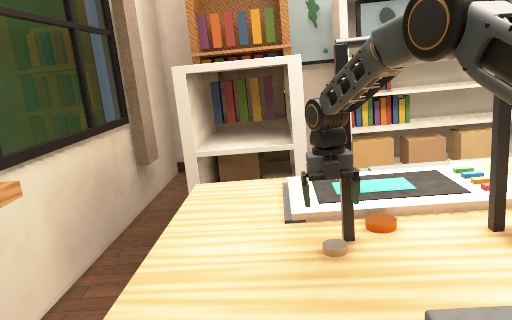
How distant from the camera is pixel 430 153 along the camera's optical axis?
13.159 ft

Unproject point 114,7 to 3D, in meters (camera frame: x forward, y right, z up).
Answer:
(3.247, -1.193, 1.285)

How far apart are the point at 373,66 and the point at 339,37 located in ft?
11.64

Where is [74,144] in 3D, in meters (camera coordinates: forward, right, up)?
(2.579, -1.215, 0.104)

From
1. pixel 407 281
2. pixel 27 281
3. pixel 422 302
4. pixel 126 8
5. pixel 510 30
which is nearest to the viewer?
pixel 510 30

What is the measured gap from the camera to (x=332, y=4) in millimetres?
4192

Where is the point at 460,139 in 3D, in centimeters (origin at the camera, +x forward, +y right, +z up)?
(398.0, 211.3, 21.2)

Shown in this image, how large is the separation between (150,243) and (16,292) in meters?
1.08

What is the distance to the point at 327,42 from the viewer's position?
452.1 centimetres

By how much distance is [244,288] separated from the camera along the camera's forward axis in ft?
2.48

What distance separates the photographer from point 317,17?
14.643ft

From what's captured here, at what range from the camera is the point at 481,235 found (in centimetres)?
87.8

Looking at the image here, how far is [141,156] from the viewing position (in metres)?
3.54

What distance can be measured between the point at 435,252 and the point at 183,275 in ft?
1.78

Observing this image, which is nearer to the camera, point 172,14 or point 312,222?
point 312,222

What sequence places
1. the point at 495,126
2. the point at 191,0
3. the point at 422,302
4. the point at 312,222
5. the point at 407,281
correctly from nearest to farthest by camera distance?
1. the point at 422,302
2. the point at 407,281
3. the point at 495,126
4. the point at 312,222
5. the point at 191,0

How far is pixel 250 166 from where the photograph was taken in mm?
2371

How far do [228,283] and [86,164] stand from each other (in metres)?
2.26

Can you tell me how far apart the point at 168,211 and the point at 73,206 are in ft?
3.84

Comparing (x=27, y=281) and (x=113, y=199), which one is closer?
(x=27, y=281)

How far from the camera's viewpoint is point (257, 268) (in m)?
0.83

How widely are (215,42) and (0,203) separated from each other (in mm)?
2949
